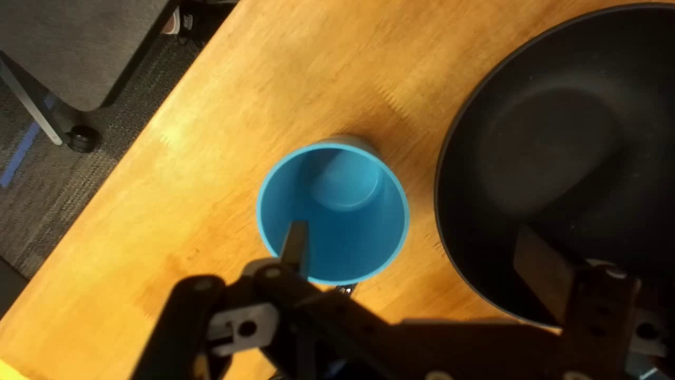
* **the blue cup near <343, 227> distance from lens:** 26.0 centimeters
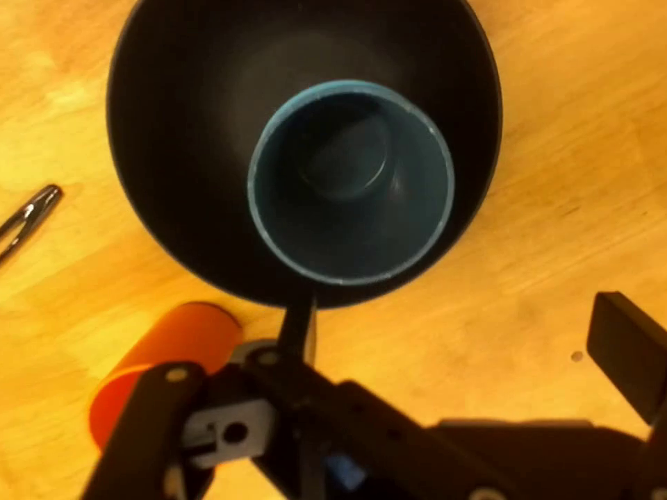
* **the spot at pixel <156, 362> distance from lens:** 24.9 centimeters
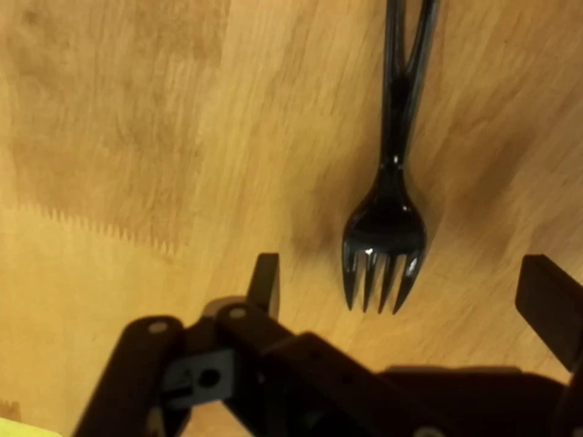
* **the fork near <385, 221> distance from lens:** 14.9 centimeters
